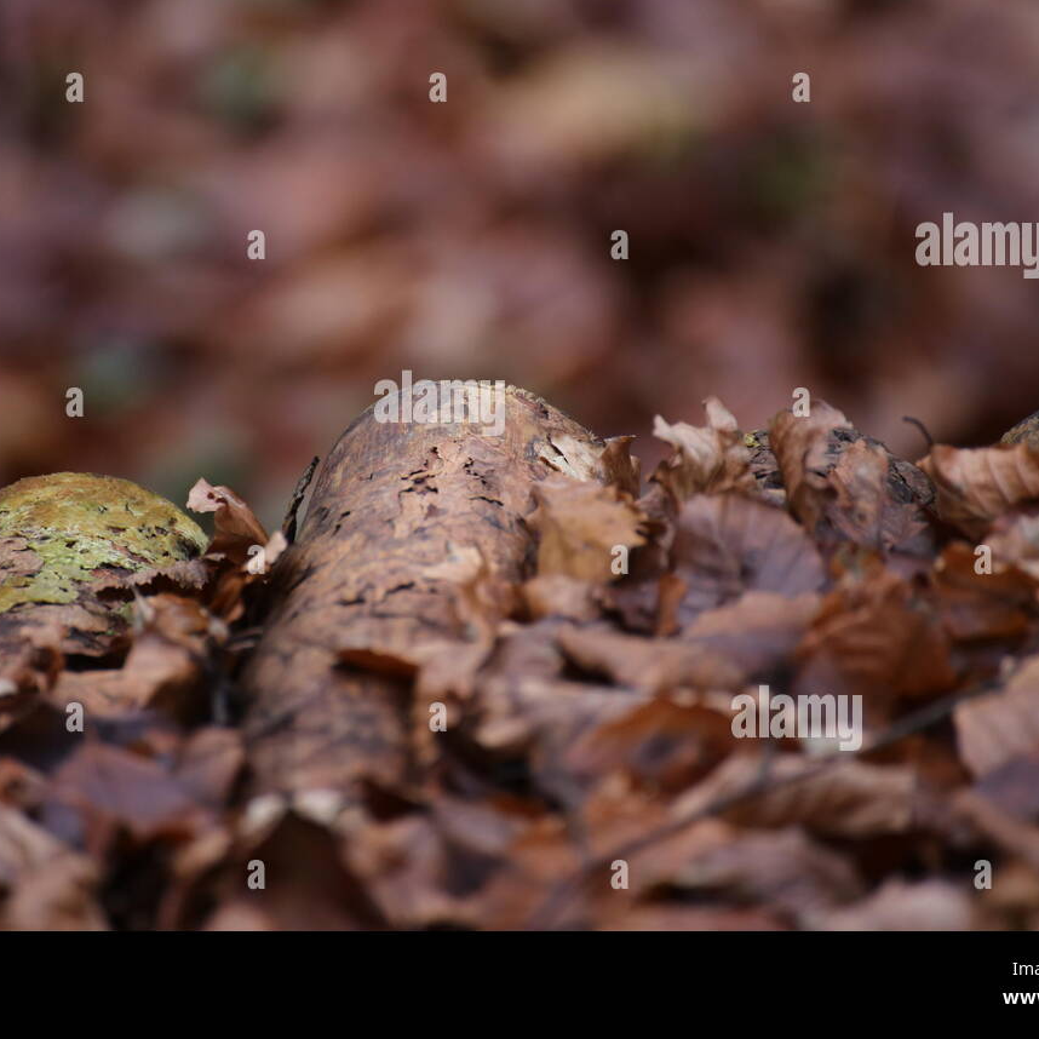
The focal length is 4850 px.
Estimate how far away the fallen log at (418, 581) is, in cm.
126.5
